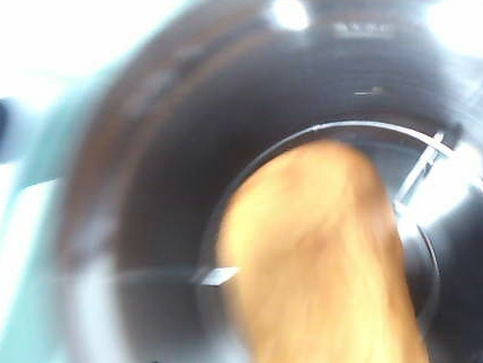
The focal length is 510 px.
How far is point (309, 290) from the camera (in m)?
0.137
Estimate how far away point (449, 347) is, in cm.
21.6
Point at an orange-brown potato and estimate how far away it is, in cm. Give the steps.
Location: (322, 311)
Endpoints: (242, 333), (408, 293)
Size in the image = sqrt((408 - 242)^2 + (333 - 293)^2) = 171 px
Actual size ≈ 4.8 cm
Depth = focal length * actual size / size in the image = 510 * 4.8 / 171 = 14.3 cm
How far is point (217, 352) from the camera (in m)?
0.192
